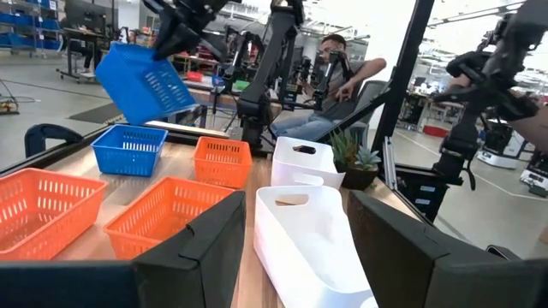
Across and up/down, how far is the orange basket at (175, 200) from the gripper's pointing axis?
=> Shift 16.5 centimeters to the left and 15.4 centimeters down.
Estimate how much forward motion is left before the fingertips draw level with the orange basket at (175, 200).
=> Approx. 28.1 centimeters.
